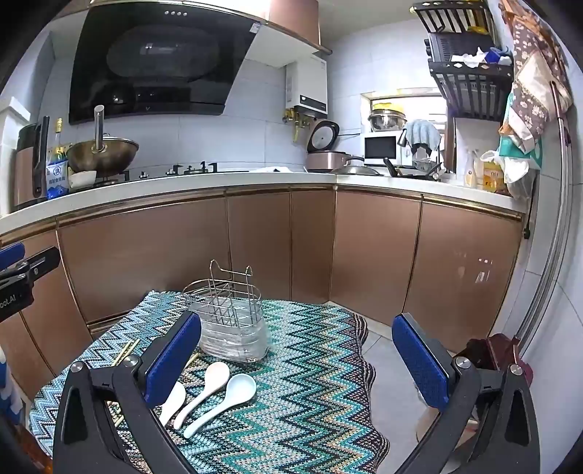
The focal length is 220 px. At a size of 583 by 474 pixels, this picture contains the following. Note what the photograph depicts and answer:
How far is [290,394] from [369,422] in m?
0.13

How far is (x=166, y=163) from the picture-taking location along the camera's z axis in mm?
984

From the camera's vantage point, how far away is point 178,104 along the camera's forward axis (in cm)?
86.1

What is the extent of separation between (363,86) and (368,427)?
188.9cm

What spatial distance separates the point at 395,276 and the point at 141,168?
1.36 meters

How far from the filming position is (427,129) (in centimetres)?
96.0

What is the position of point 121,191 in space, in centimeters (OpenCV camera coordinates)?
(-47.2, -15.4, 45.6)

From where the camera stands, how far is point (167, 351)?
0.08 meters

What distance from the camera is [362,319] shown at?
1.679ft

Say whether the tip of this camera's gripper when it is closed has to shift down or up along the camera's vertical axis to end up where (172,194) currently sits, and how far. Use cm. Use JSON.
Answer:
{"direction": "up", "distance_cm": 19.5}

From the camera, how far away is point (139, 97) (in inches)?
26.91

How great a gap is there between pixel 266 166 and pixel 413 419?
1597 mm

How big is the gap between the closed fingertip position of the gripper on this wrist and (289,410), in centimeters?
25.1

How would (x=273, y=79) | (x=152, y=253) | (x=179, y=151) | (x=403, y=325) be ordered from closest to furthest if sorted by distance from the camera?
(x=403, y=325) → (x=152, y=253) → (x=179, y=151) → (x=273, y=79)

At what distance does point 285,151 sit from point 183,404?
156.6cm

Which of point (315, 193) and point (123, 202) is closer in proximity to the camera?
point (123, 202)

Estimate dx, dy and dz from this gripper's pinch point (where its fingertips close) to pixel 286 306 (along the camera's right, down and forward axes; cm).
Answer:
(-2.6, 10.8, 42.4)

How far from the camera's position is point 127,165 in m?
0.65

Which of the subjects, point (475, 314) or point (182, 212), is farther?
point (475, 314)

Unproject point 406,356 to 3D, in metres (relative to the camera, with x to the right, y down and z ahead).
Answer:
(0.055, 0.054, 0.093)

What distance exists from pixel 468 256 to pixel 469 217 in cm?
15.1

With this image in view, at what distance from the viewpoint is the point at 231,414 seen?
0.26 m

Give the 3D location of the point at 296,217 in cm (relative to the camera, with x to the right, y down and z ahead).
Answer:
(-0.1, -13.4, 95.5)

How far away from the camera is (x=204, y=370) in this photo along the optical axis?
33.9cm

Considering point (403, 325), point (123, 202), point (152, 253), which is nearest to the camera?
point (403, 325)

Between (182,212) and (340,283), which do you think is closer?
(182,212)

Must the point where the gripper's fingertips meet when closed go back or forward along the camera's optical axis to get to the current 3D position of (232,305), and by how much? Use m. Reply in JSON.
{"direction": "forward", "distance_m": 0.231}
